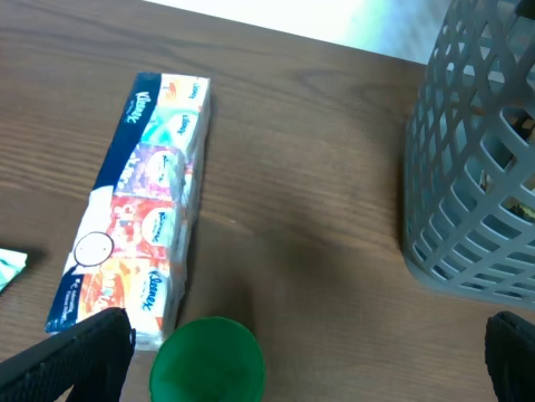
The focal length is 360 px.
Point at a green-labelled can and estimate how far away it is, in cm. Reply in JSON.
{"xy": [210, 366], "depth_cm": 21.0}
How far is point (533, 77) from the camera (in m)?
0.171
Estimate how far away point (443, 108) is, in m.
0.277
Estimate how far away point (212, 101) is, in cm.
44.6
